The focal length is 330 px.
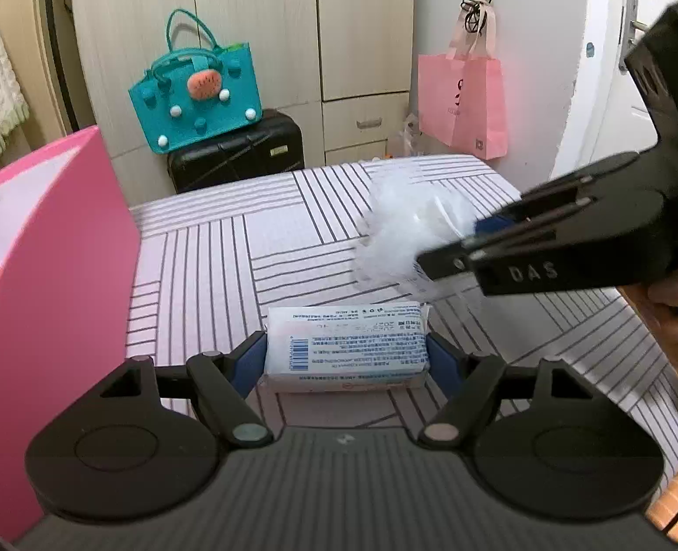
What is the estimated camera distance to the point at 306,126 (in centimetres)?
98.9

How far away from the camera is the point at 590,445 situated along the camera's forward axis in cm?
4.6

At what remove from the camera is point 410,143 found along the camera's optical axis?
1.06m

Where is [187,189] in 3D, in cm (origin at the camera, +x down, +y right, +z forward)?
(-21.0, -37.4, 73.0)

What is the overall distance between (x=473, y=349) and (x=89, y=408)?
18.5 centimetres

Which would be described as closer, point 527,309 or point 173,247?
point 527,309

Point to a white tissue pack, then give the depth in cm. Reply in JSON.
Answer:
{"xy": [346, 346], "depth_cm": 14.4}

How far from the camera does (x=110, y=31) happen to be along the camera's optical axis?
512 mm

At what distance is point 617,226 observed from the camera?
75 millimetres

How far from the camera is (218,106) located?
66.1cm

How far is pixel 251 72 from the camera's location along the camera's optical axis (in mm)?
641

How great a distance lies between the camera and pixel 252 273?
0.23 meters

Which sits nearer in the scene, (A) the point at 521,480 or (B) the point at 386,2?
(A) the point at 521,480

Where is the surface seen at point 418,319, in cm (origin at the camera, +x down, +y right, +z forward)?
(2.1, 3.7, 15.2)

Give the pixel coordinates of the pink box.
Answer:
[55, 263]

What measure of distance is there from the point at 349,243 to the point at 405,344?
11.7 cm

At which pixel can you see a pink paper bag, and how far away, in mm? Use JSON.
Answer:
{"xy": [462, 105], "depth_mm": 732}

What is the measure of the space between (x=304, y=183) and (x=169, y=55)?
0.44 metres

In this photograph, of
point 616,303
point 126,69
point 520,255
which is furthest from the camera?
point 126,69

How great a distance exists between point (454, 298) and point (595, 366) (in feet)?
0.37
